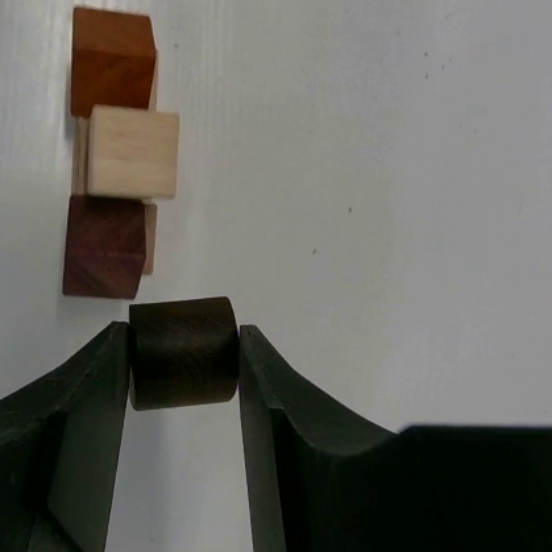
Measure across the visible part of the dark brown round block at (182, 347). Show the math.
Real span ≈ 3.0 cm
Opposite edges: (179, 301), (187, 405)
Span in the image = √((187 - 179)² + (405 - 301)²) = 104 px
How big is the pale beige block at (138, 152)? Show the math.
Real span ≈ 3.0 cm
Opposite edges: (89, 150), (177, 155)
Span in the image = √((177 - 89)² + (155 - 150)²) = 88 px
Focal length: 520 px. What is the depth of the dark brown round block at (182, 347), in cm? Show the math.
Depth = focal length · real span / span in the image = 520 · 3.0 / 104 = 15.0 cm
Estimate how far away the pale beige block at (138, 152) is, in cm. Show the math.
Depth = focal length · real span / span in the image = 520 · 3.0 / 88 = 17.7 cm
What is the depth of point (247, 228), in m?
0.270
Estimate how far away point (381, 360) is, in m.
0.302
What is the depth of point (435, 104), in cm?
28.8
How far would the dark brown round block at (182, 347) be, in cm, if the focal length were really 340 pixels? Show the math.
Depth = focal length · real span / span in the image = 340 · 3.0 / 104 = 9.8 cm
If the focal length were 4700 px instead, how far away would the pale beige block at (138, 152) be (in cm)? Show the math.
Depth = focal length · real span / span in the image = 4700 · 3.0 / 88 = 160.2 cm
